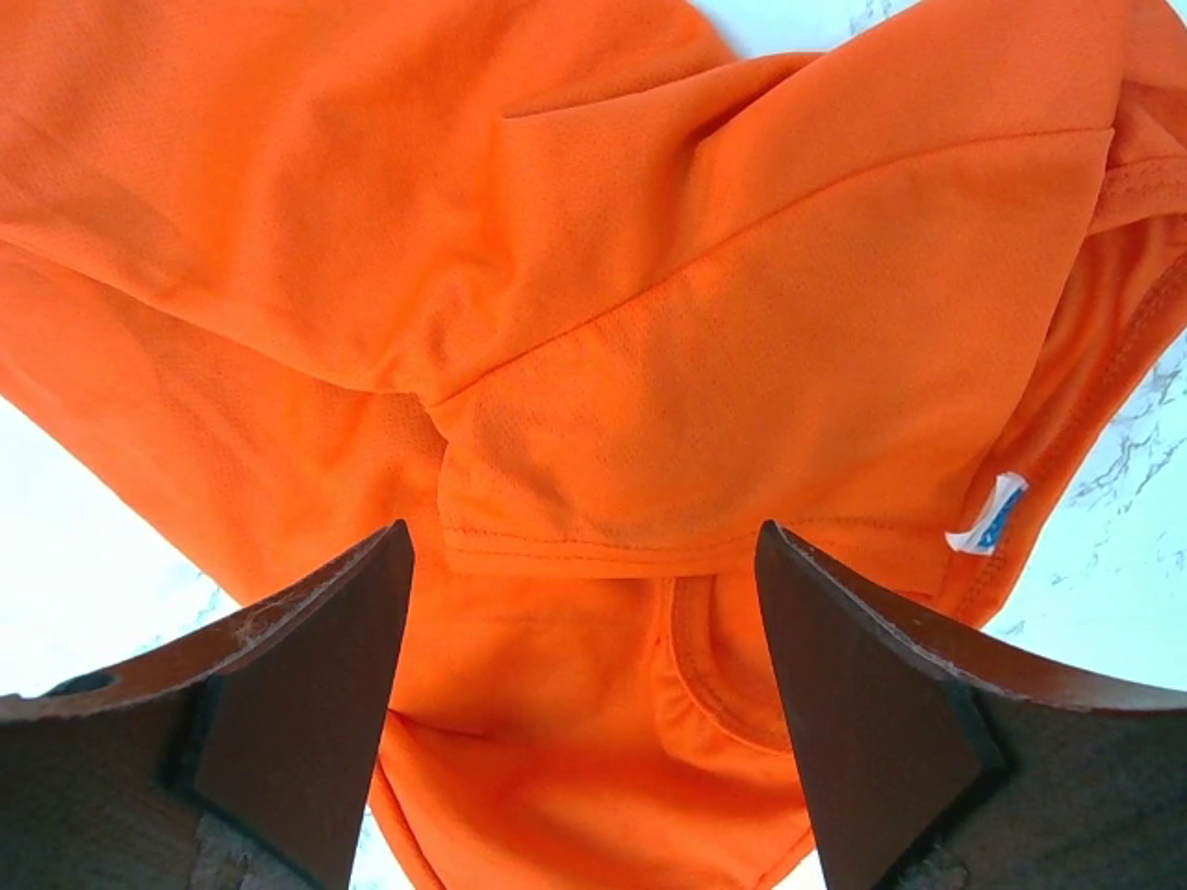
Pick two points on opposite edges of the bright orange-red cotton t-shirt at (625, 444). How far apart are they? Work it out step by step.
Real span ≈ 29.4 cm
Edge pixels: (63, 444), (1089, 444)
Span in the image = 1089 − 63 = 1026 px
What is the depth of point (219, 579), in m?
0.228
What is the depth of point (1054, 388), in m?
0.199
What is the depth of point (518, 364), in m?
0.191
